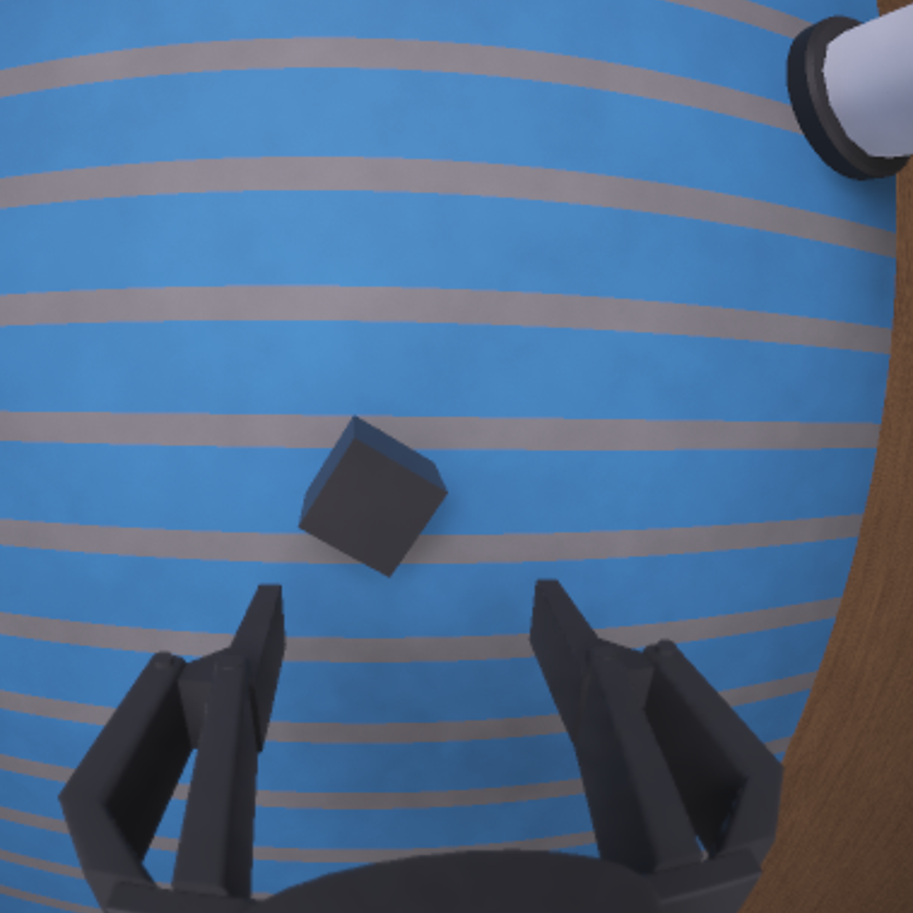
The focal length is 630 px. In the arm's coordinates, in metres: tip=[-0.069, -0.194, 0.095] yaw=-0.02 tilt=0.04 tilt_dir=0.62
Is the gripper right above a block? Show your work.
Block: pixel (372, 497)
Where the gripper would land: (392, 519)
Offset right in the image: about -0.008 m
Offset up in the image: about 0.009 m
Image right, in the arm's axes = (cos(yaw), sin(yaw)) = (cos(-0.02), sin(-0.02)) = (1.000, -0.020)
Image up, in the arm's axes = (-sin(yaw), cos(yaw)) = (0.020, 1.000)
Move = offset right * image right + offset up * image up = -0.008 * (1.000, -0.020) + 0.009 * (0.020, 1.000) = (-0.008, 0.009) m
Target = tip + move = (-0.069, -0.194) + (-0.008, 0.009) = (-0.077, -0.185) m
Distance to move = sqrt((-0.008)^2 + 0.009^2) = 0.012 m
Lined up (within 0.02 m)? 0.012 < 0.02, so yes
